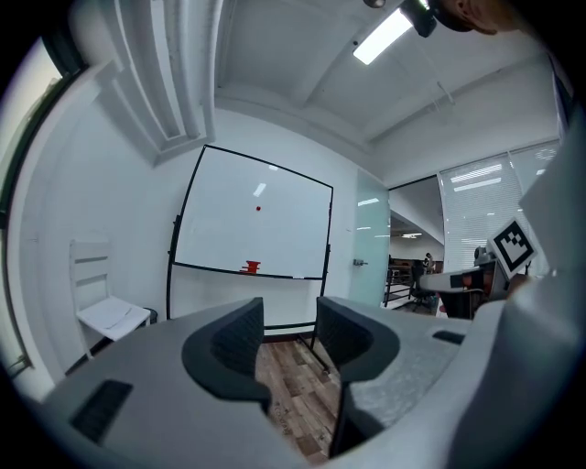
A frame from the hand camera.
Operator: Pixel [354, 177] from pixel [288, 201], distance (m)? Return JSON.
Robot: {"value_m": 1.38}
Operator: What's the spatial distance between pixel [385, 223] and pixel [208, 167] (m)? Return JSON.
Robot: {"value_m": 2.48}
Operator: What is the depth value of pixel [378, 156] (m)? Return JSON.
Robot: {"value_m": 2.44}
Operator: Work out how far pixel [354, 177] is from the camera's viewpoint. Report lengths in m. Return JSON.
Robot: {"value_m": 1.91}
